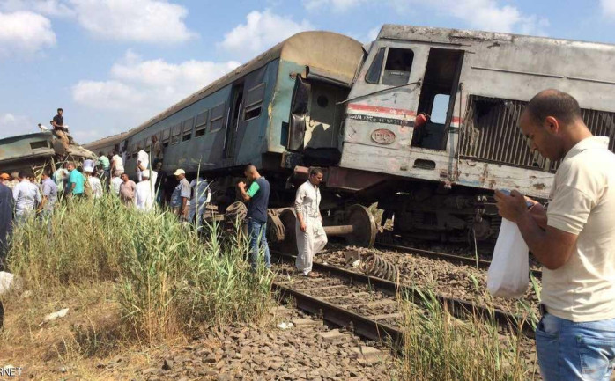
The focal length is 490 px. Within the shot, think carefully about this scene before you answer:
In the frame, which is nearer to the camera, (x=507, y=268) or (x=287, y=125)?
(x=507, y=268)

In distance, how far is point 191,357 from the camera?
3980 mm

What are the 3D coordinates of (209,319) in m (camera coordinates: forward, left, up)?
(4.61, 0.92, -1.22)

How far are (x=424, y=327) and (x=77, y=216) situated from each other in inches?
224

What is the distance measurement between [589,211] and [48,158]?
14203 mm

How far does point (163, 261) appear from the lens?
465 cm

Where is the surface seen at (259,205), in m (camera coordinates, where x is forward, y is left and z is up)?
(6.83, 0.67, -0.21)

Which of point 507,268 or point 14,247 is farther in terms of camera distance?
point 14,247

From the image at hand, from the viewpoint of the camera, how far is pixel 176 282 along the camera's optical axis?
4738 mm

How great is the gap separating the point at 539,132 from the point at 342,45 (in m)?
9.25

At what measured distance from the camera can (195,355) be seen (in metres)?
4.02

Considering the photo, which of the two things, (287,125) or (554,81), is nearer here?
(554,81)

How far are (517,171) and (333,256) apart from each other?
338 cm

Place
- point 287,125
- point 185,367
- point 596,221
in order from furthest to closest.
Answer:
point 287,125 → point 185,367 → point 596,221

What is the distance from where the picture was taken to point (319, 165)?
32.4 ft

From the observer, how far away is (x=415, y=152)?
845cm

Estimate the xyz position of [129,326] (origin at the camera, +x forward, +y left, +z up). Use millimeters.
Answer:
(4574, 1662, -1272)

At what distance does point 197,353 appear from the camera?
13.2 ft

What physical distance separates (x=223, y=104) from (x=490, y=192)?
6667 millimetres

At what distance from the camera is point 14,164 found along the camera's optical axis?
13.5m

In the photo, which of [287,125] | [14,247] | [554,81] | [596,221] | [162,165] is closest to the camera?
[596,221]

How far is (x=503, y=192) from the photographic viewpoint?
2023 millimetres

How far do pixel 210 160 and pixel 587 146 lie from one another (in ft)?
36.5
